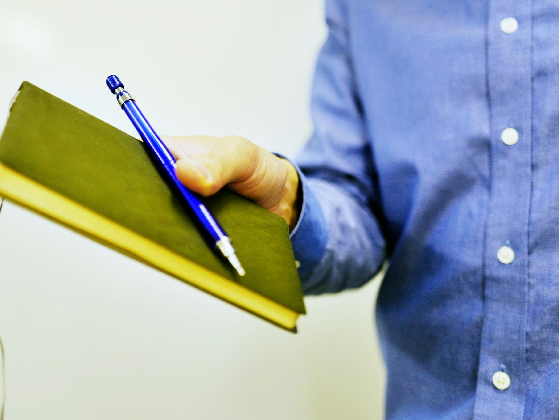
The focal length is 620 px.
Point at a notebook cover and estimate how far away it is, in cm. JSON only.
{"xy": [142, 193], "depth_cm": 34.5}
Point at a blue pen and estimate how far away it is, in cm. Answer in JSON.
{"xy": [169, 172], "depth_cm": 38.2}
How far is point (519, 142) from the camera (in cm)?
49.4
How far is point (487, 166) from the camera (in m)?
0.512
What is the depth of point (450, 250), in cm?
52.2
